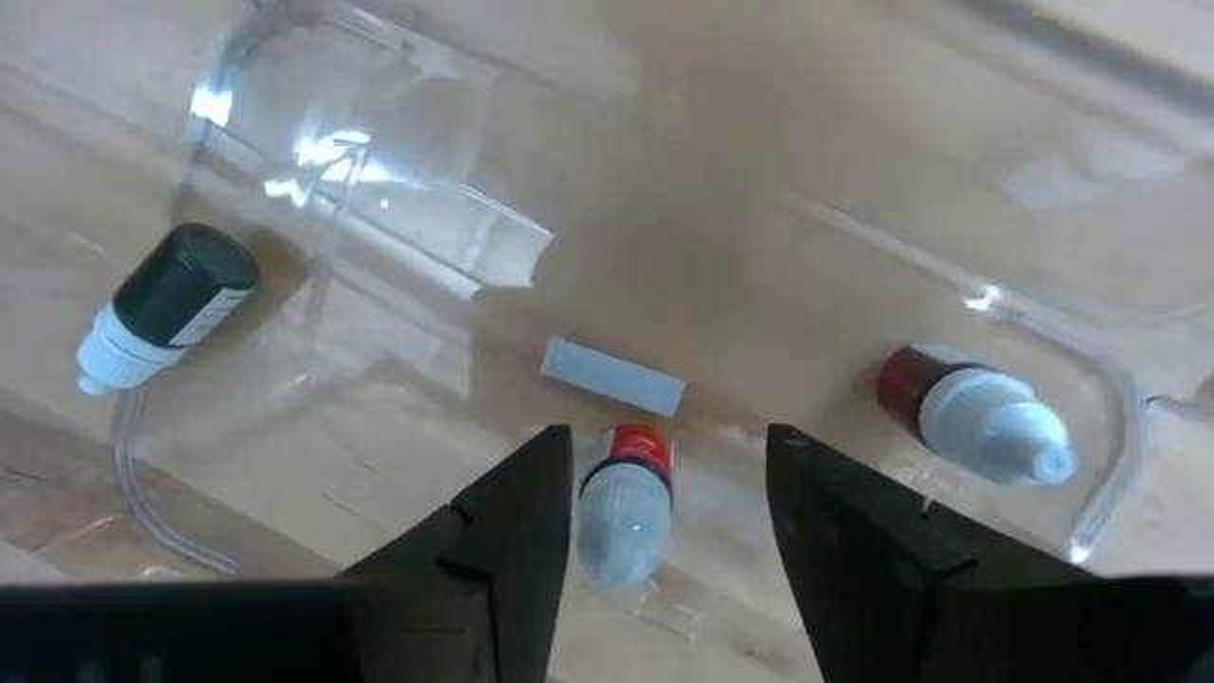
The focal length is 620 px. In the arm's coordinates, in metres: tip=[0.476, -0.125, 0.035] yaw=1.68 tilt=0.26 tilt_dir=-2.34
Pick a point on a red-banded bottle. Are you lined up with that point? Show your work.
Red-banded bottle: pixel (626, 456)
Spot straight below the gripper: (687, 399)
Error right in the image ≈ -0.010 m
Error up in the image ≈ -0.005 m
Image right, in the arm's axes = (cos(yaw), sin(yaw)) = (cos(1.68), sin(1.68)) = (-0.109, 0.994)
Image up, in the arm's axes = (-sin(yaw), cos(yaw)) = (-0.994, -0.109)
Move = error right × image right + error up × image up = -0.010 × (-0.109, 0.994) + (-0.005) × (-0.994, -0.109) = (0.006, -0.009) m
Goal = tip + move = (0.476, -0.125) + (0.006, -0.009) = (0.482, -0.134) m
Distance to move = √(0.006² + (-0.009)²) = 0.011 m
Lined up (within 0.02 m)? 0.011 < 0.02, so yes
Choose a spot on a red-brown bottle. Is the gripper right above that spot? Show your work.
Red-brown bottle: pixel (968, 406)
Spot straight below the gripper: (687, 399)
Error right in the image ≈ 0.048 m
Error up in the image ≈ 0.009 m
Image right, in the arm's axes = (cos(yaw), sin(yaw)) = (cos(1.68), sin(1.68)) = (-0.109, 0.994)
Image up, in the arm's axes = (-sin(yaw), cos(yaw)) = (-0.994, -0.109)
Move = error right × image right + error up × image up = 0.048 × (-0.109, 0.994) + 0.009 × (-0.994, -0.109) = (-0.014, 0.047) m
Goal = tip + move = (0.476, -0.125) + (-0.014, 0.047) = (0.462, -0.078) m
Distance to move = √((-0.014)² + 0.047²) = 0.049 m
Lined up (within 0.02 m)? 0.049 ≥ 0.02, so no
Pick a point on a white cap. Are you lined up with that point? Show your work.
White cap: pixel (625, 498)
Spot straight below the gripper: (687, 399)
Error right in the image ≈ -0.008 m
Error up in the image ≈ -0.008 m
Image right, in the arm's axes = (cos(yaw), sin(yaw)) = (cos(1.68), sin(1.68)) = (-0.109, 0.994)
Image up, in the arm's axes = (-sin(yaw), cos(yaw)) = (-0.994, -0.109)
Move = error right × image right + error up × image up = -0.008 × (-0.109, 0.994) + (-0.008) × (-0.994, -0.109) = (0.009, -0.007) m
Goal = tip + move = (0.476, -0.125) + (0.009, -0.007) = (0.485, -0.132) m
Distance to move = √(0.009² + (-0.007)²) = 0.011 m
Lined up (within 0.02 m)? 0.011 < 0.02, so yes
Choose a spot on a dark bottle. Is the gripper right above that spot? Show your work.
Dark bottle: pixel (162, 306)
Spot straight below the gripper: (687, 399)
Error right in the image ≈ -0.112 m
Error up in the image ≈ 0.022 m
Image right, in the arm's axes = (cos(yaw), sin(yaw)) = (cos(1.68), sin(1.68)) = (-0.109, 0.994)
Image up, in the arm's axes = (-sin(yaw), cos(yaw)) = (-0.994, -0.109)
Move = error right × image right + error up × image up = -0.112 × (-0.109, 0.994) + 0.022 × (-0.994, -0.109) = (-0.010, -0.114) m
Goal = tip + move = (0.476, -0.125) + (-0.010, -0.114) = (0.466, -0.239) m
Distance to move = √((-0.010)² + (-0.114)²) = 0.114 m
Lined up (within 0.02 m)? 0.114 ≥ 0.02, so no
